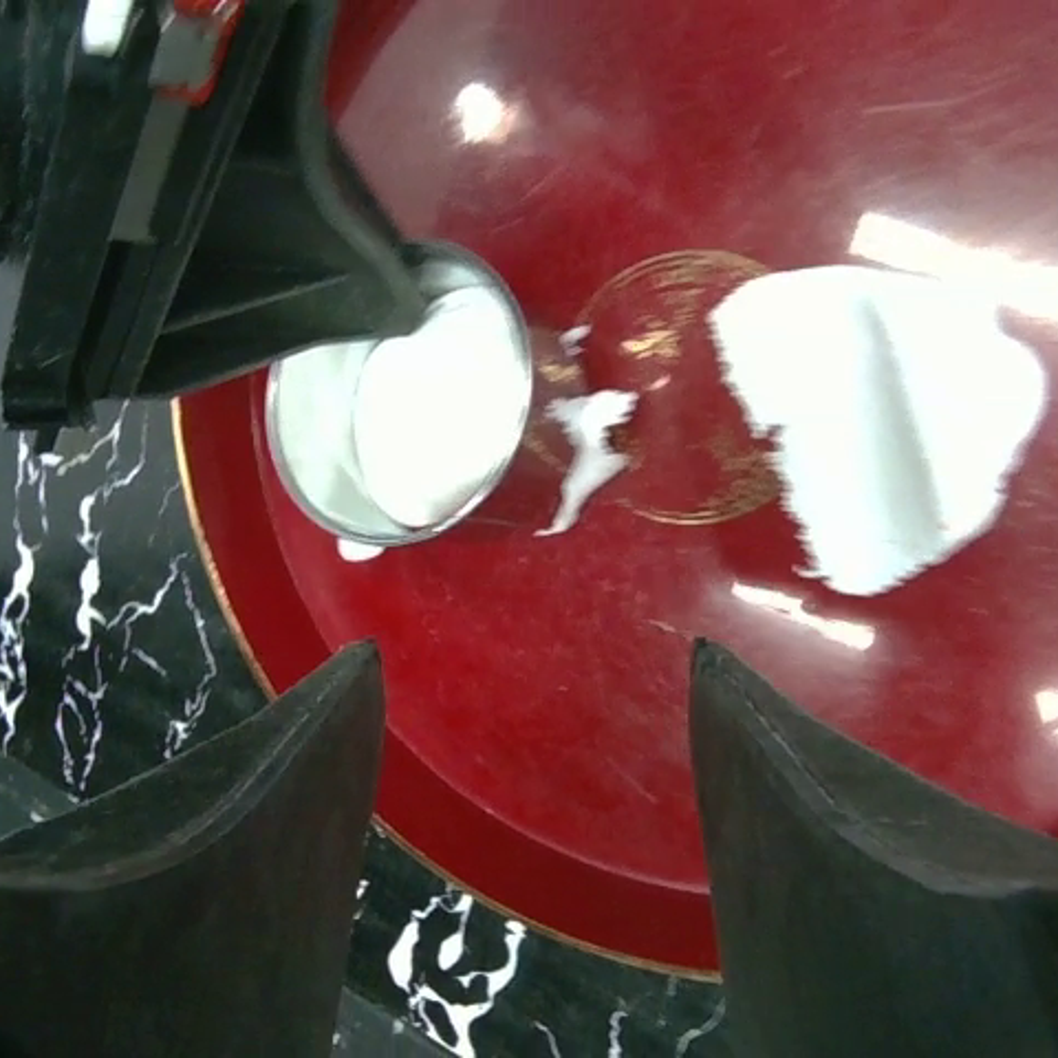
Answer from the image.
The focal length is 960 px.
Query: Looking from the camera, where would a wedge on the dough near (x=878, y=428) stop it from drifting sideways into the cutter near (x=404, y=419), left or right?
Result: Left
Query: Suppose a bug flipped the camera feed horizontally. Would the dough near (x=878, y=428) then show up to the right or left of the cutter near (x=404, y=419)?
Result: Left
